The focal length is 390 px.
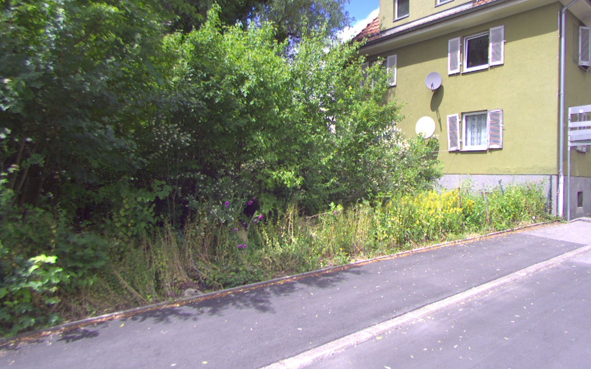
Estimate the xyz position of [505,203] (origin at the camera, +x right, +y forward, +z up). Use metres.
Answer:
(5.59, 10.28, -0.50)

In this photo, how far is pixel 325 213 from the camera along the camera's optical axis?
661 centimetres

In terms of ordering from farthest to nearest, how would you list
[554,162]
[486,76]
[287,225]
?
[486,76] → [554,162] → [287,225]

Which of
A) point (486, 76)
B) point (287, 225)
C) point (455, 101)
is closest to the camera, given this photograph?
point (287, 225)

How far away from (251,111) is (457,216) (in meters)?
5.23

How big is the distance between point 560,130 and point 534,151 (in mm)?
917

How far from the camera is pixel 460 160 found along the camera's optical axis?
46.1ft

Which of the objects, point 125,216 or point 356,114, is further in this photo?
point 356,114

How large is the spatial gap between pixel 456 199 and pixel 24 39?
845 cm

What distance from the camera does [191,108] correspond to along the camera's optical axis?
5.55 m

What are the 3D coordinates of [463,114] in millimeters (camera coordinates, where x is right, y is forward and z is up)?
(6112, 13972, 2454)

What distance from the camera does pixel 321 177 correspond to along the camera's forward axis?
7361mm

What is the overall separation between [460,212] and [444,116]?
6.95 m

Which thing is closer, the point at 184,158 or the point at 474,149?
the point at 184,158

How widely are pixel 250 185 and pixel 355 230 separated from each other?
2.12 metres

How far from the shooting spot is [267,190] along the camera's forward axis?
678 cm

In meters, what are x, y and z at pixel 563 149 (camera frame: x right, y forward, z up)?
(8.13, 11.59, 1.03)

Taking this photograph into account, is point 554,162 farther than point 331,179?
Yes

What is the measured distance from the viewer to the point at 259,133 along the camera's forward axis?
248 inches

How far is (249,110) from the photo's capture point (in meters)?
6.62

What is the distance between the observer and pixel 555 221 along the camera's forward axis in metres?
11.4

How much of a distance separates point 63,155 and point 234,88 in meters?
2.62

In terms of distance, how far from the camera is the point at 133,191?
18.0 feet
